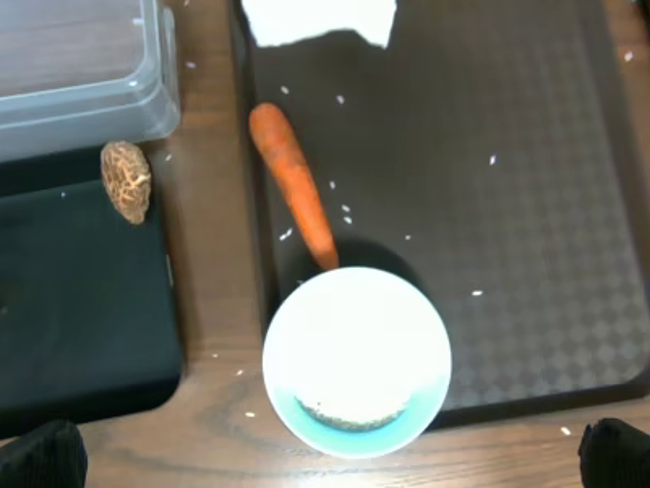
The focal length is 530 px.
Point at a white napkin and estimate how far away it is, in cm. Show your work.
Position in the image: (302, 2)
Edges: (243, 7), (394, 9)
Size in the image = sqrt((394 - 243)**2 + (9 - 7)**2) = 151 px
Physical size ~ 12.0 cm
Depth = focal length * physical size / size in the image = 530 * 12.0 / 151 = 42.1 cm
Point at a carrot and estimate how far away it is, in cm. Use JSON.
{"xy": [273, 133], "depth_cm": 38.2}
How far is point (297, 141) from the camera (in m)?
0.392
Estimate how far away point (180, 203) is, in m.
0.401
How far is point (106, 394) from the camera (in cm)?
37.4
